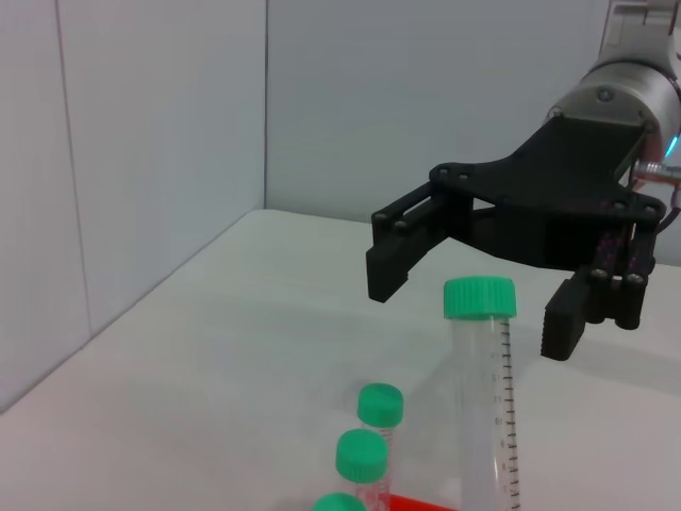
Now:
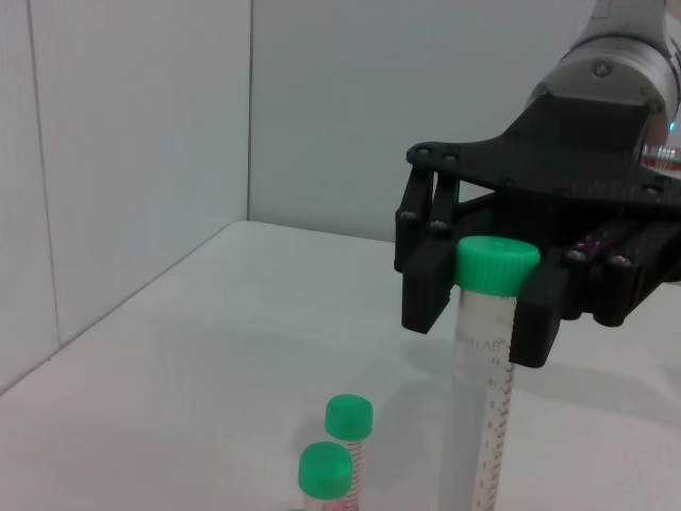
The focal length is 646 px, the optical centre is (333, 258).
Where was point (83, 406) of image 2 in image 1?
[118, 393]
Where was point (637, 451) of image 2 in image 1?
[651, 432]
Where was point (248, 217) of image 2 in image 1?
[265, 204]
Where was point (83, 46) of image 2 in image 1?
[108, 44]
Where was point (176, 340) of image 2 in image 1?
[202, 328]
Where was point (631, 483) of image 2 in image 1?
[645, 463]
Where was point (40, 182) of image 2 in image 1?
[71, 179]
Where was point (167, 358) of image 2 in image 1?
[195, 346]
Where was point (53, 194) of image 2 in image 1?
[83, 190]
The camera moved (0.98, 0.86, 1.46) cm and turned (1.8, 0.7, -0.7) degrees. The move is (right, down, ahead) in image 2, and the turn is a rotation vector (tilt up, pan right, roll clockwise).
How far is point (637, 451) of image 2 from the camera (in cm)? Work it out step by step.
Same point in image 1: (651, 432)
Lens distortion: small
With the camera's turn undone = (651, 432) rotated by (-1.8, -0.7, 0.7) degrees = (642, 457)
Shift in y = 457 − 451 = 6 px, too small to triangulate
Estimated depth ≈ 45.7 cm
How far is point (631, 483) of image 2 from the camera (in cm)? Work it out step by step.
Same point in image 1: (645, 463)
Lens distortion: small
With the camera's turn undone = (645, 463) rotated by (-1.8, -0.7, 0.7) degrees = (636, 488)
Shift in x = 636 − 631 = 5 px, too small to triangulate
Estimated depth ≈ 42.5 cm
